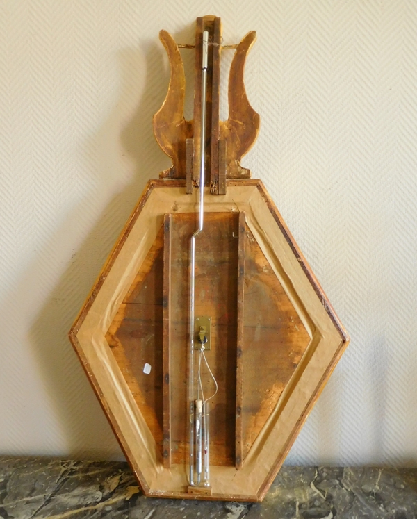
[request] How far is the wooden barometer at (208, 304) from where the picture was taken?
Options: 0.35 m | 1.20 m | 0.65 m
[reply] 1.20 m
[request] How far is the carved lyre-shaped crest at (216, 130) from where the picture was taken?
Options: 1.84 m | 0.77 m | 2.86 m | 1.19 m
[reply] 1.19 m
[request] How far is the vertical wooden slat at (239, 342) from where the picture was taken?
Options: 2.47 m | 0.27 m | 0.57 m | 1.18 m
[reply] 1.18 m
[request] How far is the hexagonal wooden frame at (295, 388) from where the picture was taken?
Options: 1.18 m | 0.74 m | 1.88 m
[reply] 1.18 m
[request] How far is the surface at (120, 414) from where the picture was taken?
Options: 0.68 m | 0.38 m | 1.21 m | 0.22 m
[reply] 1.21 m
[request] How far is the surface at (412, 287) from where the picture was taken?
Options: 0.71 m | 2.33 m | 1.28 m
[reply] 1.28 m
